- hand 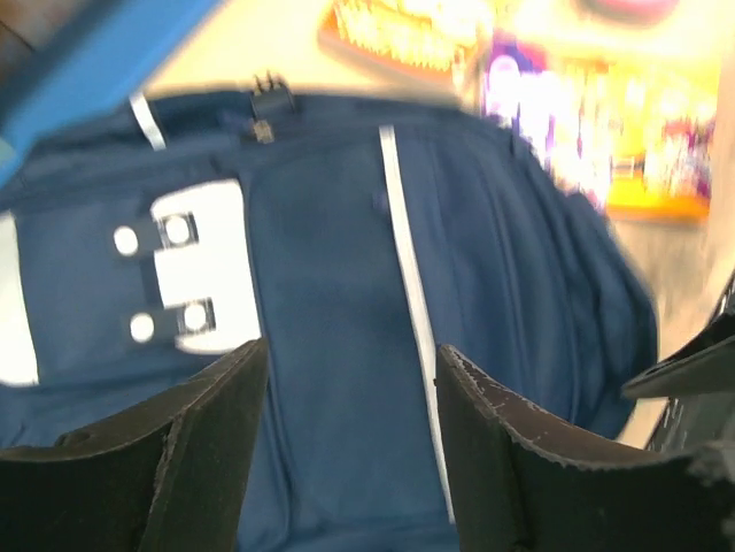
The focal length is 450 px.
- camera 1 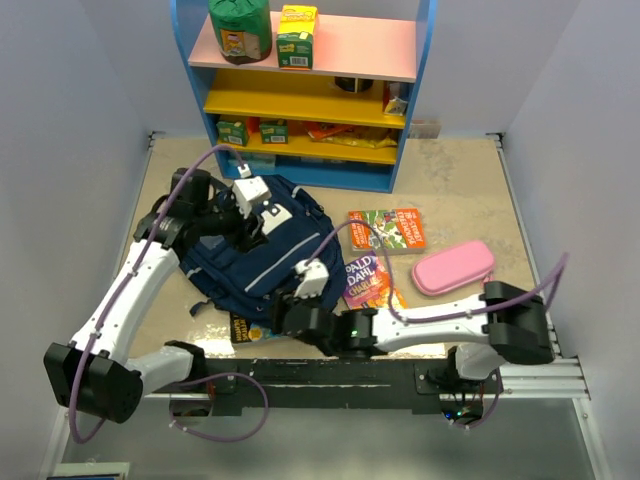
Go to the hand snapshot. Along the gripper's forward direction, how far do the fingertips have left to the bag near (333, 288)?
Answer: around 10 centimetres
